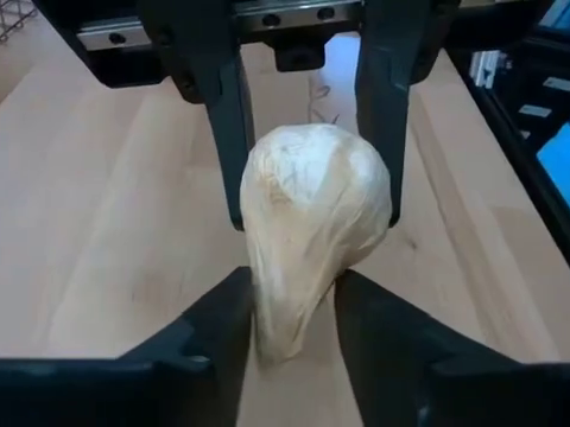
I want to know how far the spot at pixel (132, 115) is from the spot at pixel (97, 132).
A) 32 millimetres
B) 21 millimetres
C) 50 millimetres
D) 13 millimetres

A)

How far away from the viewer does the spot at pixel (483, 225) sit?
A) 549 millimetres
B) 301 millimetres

B)

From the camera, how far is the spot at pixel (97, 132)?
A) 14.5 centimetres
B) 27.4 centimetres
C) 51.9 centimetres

B)

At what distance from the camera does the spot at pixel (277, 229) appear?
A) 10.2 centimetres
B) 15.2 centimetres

A)

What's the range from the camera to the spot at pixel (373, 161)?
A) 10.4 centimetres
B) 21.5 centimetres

A)

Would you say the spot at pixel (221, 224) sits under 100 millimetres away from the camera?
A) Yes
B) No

B)

